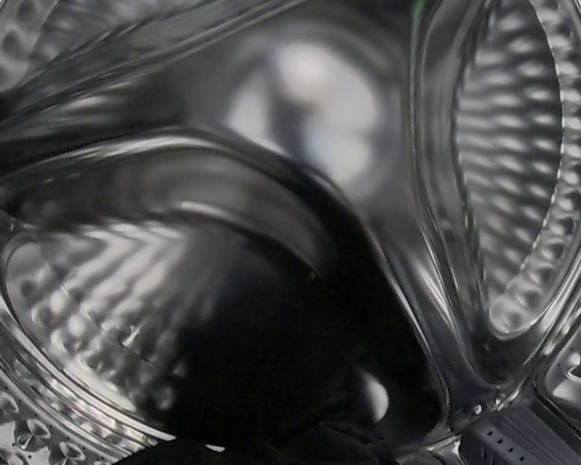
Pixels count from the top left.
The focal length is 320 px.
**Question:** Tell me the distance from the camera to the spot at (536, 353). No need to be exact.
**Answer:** 198 millimeters

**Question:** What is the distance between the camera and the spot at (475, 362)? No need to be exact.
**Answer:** 195 millimeters

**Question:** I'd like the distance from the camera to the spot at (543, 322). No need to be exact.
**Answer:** 199 millimeters

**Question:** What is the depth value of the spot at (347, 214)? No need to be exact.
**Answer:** 166 millimeters

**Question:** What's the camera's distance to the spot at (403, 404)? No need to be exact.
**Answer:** 195 millimeters

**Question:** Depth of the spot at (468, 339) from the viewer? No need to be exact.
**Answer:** 191 millimeters

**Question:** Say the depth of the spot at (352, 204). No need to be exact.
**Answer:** 164 millimeters

